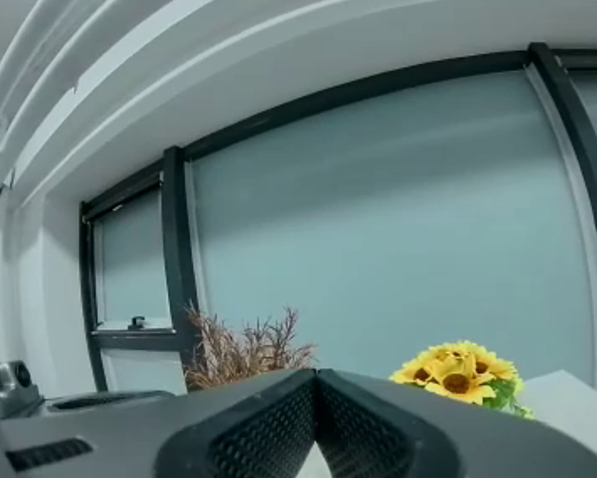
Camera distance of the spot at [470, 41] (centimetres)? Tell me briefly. The spot at [470, 41] has a depth from the camera of 65.4 cm.
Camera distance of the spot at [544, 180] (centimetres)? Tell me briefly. The spot at [544, 180] has a depth from the camera of 64.6 cm.
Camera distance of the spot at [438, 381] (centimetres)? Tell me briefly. The spot at [438, 381] has a depth from the camera of 27.0 cm.
